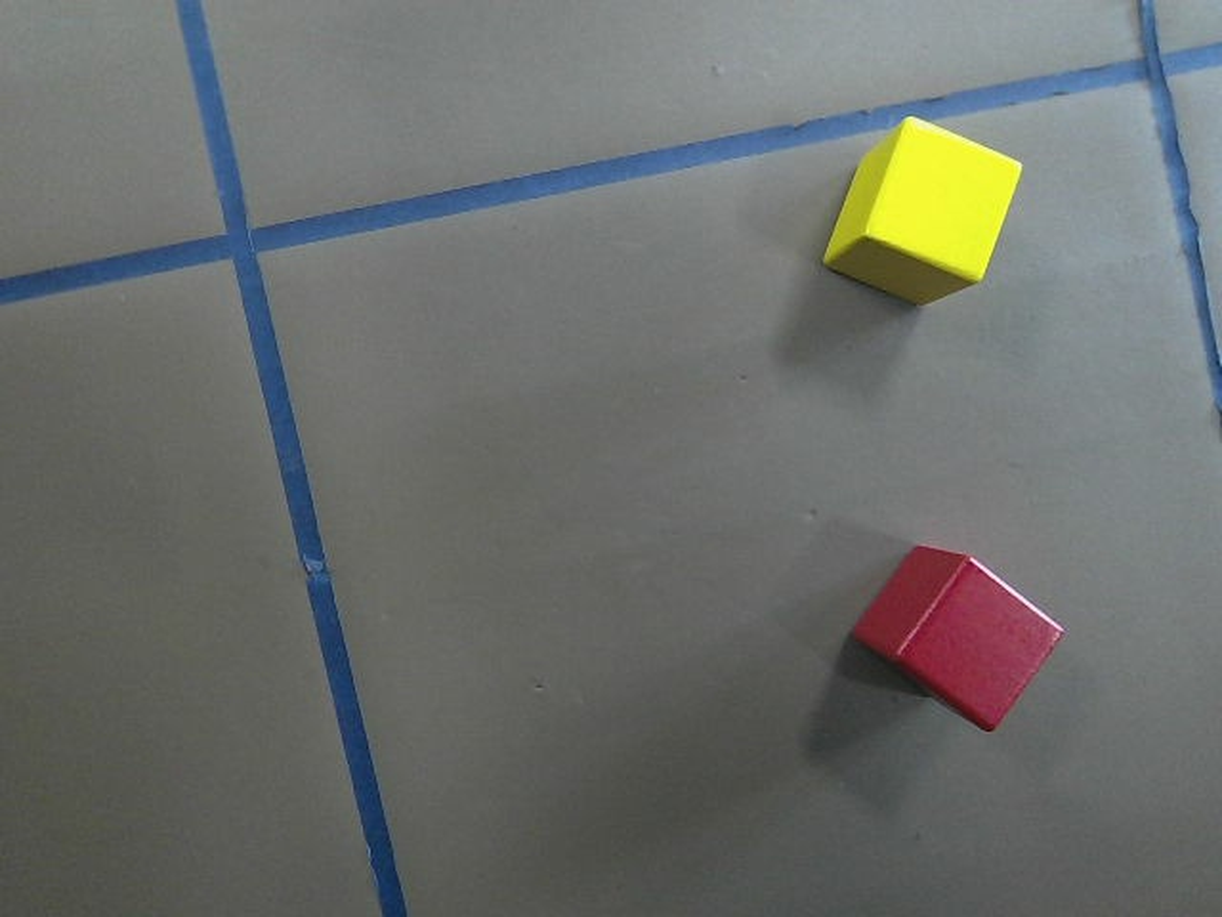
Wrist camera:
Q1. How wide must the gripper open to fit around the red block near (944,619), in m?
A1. 0.064

